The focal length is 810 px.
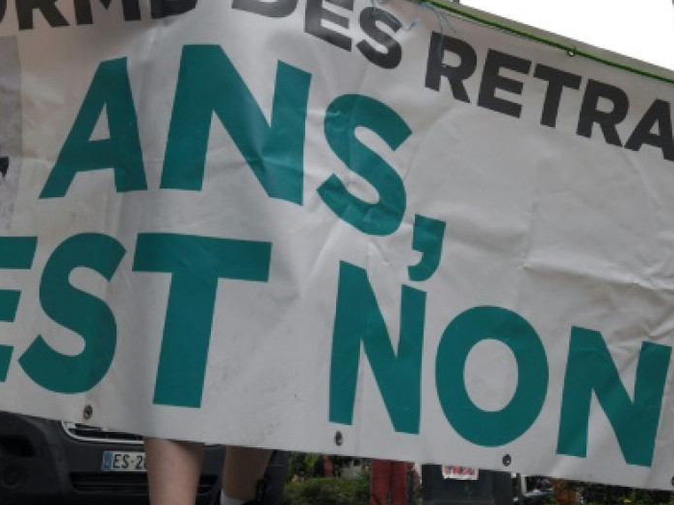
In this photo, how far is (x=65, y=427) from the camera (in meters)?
5.00

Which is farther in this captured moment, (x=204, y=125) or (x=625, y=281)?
(x=625, y=281)

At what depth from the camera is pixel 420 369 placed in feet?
7.22

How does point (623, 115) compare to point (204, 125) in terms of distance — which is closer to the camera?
point (204, 125)

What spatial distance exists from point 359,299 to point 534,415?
624 mm

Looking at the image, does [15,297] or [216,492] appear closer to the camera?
[15,297]

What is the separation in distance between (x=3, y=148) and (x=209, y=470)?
3036 millimetres

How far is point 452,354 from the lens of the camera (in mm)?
2260

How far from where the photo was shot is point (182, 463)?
2036 millimetres

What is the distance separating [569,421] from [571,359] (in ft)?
0.62

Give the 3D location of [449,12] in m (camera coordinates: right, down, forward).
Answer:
(0.36, -0.78, 2.61)

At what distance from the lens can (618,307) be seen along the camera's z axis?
253 centimetres

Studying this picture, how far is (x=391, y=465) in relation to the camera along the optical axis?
962cm

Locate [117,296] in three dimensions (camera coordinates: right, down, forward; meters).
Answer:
(-0.54, 0.11, 2.06)

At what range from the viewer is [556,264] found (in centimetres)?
249

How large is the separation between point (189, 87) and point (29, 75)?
49cm

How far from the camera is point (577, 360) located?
2.43 meters

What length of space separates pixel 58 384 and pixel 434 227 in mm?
1097

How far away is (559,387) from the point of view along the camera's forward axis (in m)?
2.37

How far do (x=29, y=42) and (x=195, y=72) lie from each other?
0.51 meters

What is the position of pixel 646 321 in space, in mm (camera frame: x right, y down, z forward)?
(991, 221, 2557)
